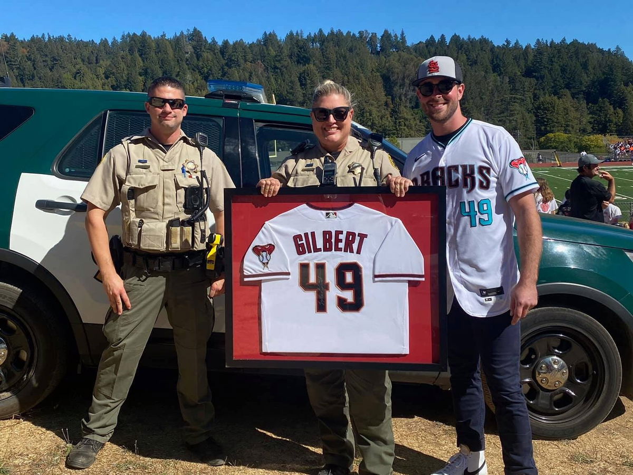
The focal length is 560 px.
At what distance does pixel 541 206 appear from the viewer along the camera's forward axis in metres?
6.89

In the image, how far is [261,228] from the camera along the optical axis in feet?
8.41

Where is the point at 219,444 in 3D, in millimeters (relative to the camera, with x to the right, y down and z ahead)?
(-530, 1133, 3053)

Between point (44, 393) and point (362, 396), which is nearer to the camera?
point (362, 396)

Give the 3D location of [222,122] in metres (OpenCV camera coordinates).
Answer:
(-0.57, -0.69, 3.35)

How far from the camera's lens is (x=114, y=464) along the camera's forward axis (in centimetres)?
294

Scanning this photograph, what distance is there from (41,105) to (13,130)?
0.72 ft

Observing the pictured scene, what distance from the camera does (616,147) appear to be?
78688 millimetres

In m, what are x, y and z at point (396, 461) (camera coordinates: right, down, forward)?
(0.43, 1.21, 3.02)

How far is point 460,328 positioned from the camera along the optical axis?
105 inches

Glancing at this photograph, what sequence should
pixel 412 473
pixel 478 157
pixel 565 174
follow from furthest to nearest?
pixel 565 174
pixel 412 473
pixel 478 157

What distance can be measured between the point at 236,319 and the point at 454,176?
1194mm

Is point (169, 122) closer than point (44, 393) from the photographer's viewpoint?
Yes

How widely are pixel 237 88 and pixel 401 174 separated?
124 centimetres

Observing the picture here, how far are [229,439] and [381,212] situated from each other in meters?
1.72

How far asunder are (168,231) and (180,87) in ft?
2.39

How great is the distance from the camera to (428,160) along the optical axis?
2.59m

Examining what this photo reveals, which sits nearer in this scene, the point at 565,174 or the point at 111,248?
the point at 111,248

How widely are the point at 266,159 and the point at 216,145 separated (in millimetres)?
309

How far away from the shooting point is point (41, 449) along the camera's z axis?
307 cm

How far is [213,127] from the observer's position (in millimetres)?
3355

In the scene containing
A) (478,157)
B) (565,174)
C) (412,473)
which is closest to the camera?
(478,157)

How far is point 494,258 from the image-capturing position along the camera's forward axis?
8.14ft
